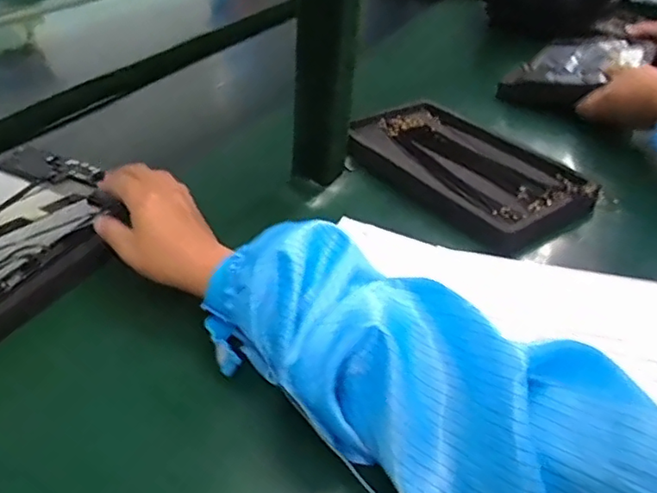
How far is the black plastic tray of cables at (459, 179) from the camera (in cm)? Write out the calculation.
Edges: (350, 123), (574, 226)
True size ≈ 25.6 cm
Size in the image = √((574 - 350)² + (226 - 123)²) = 247 px
Focal length ≈ 580 px
Distance from the camera = focal length · true size / size in the image = 580 · 25.6 / 247 = 60.1 cm
